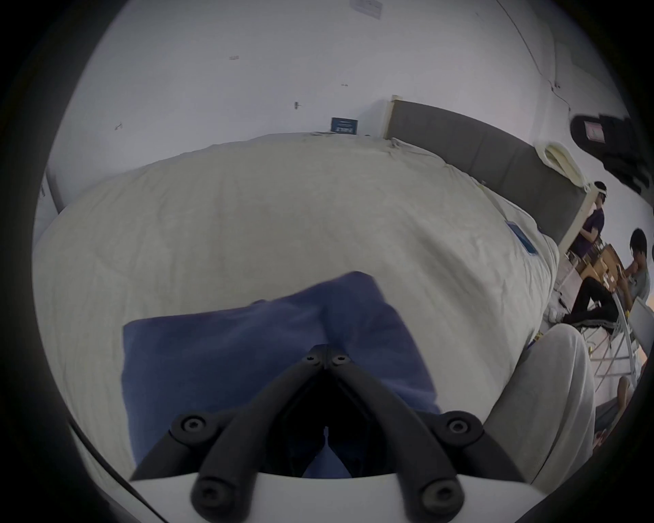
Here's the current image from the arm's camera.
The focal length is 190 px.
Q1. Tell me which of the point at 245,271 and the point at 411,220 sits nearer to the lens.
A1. the point at 245,271

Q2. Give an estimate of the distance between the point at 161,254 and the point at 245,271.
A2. 5.6 in

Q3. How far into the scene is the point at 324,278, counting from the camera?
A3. 8.9 in

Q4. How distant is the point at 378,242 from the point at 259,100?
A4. 38.5 in

